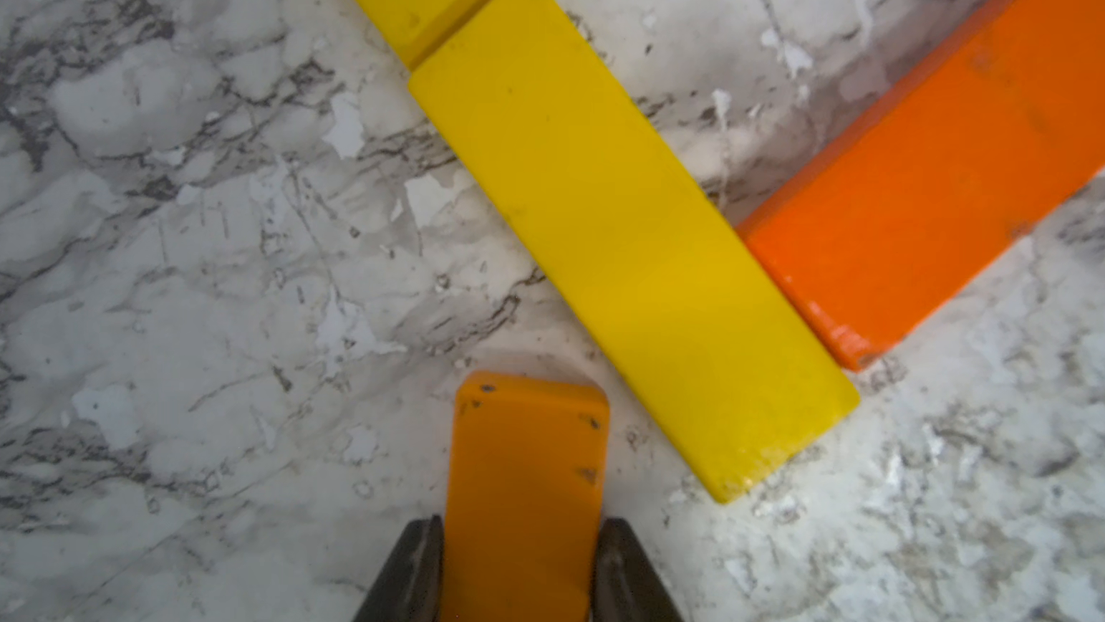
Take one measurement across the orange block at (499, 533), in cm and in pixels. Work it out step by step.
Physical size ~ 2.6 cm
Edge pixels: (444, 528), (595, 542)
Size in pixels = sqrt((595 - 444)**2 + (542 - 528)**2) = 152 px
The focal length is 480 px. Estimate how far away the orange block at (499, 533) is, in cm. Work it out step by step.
Distance from the camera = focal length * physical size / size in pixels = 480 * 2.6 / 152 = 8.2 cm
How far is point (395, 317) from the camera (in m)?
0.105
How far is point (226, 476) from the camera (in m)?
0.109
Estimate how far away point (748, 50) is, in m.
0.098
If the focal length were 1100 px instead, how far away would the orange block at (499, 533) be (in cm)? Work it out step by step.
Distance from the camera = focal length * physical size / size in pixels = 1100 * 2.6 / 152 = 18.8 cm
